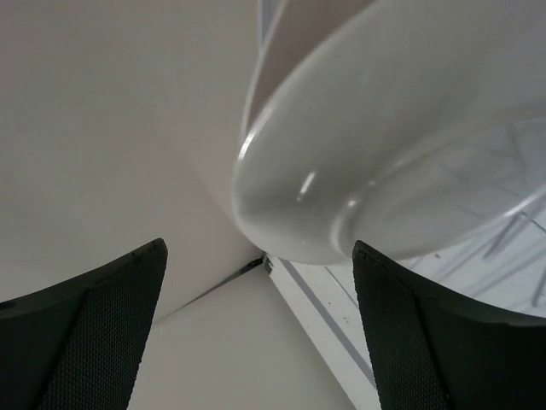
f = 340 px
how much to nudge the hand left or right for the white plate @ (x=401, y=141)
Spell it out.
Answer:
Right by two inches
